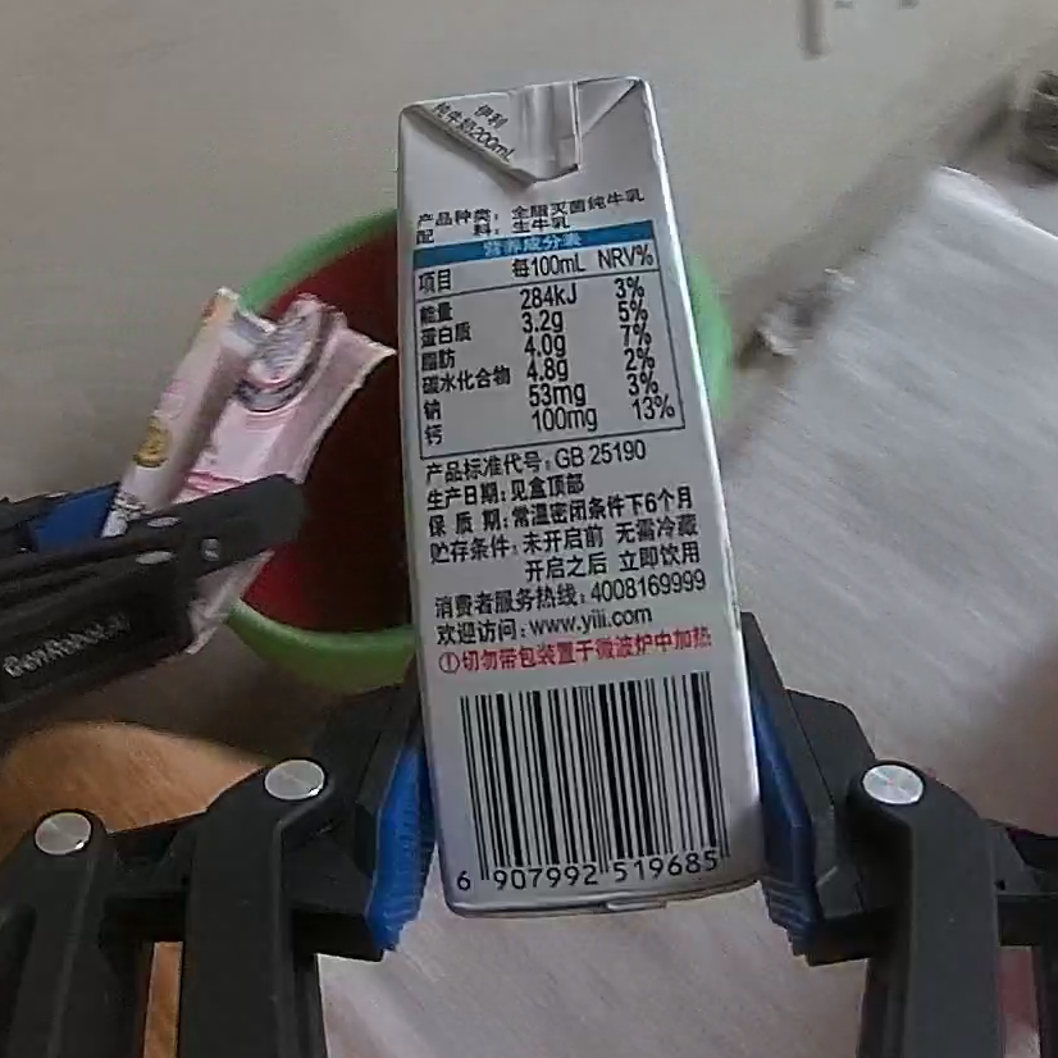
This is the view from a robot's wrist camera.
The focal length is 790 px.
**Question:** To pick up the white milk carton, how wide is it across? (Unit: cm)
**Answer:** 3.7 cm

